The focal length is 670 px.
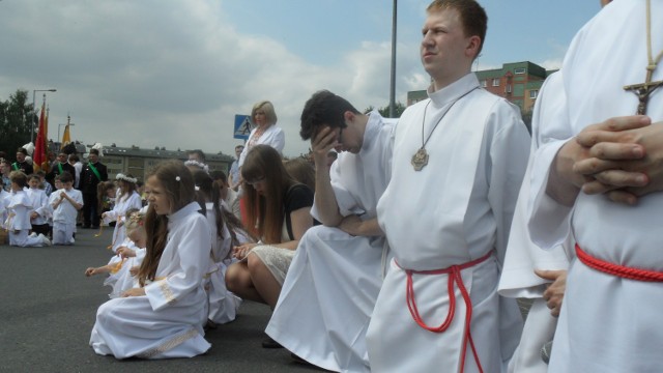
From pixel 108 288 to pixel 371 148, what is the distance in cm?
465

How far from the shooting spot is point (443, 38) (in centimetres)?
257

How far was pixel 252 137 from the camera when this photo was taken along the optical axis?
7.55 meters

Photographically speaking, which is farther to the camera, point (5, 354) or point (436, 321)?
point (5, 354)

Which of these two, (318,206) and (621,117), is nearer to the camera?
(621,117)

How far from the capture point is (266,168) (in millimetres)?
4773

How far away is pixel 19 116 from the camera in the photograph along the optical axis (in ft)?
235

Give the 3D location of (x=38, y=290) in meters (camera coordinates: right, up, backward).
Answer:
(-3.06, -1.09, -6.99)

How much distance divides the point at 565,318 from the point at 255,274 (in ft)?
11.1

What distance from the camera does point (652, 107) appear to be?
1.30m

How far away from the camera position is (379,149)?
3666 millimetres

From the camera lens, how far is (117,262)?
582 centimetres

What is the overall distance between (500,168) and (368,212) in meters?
1.44

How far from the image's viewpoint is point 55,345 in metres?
4.64

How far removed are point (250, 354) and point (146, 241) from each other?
1.12 meters

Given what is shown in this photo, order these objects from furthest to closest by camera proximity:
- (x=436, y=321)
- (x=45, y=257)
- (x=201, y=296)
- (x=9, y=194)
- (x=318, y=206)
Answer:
(x=9, y=194)
(x=45, y=257)
(x=201, y=296)
(x=318, y=206)
(x=436, y=321)

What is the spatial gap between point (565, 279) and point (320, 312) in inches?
101

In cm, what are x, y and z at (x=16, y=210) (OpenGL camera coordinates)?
(-604, -47, -1280)

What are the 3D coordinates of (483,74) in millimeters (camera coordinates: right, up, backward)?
(17065, 12638, -75188)

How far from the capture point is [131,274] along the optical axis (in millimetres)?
5250

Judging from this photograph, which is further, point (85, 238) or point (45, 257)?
point (85, 238)

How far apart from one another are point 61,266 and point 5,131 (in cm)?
6764

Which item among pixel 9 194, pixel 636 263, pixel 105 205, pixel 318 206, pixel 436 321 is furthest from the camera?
pixel 105 205
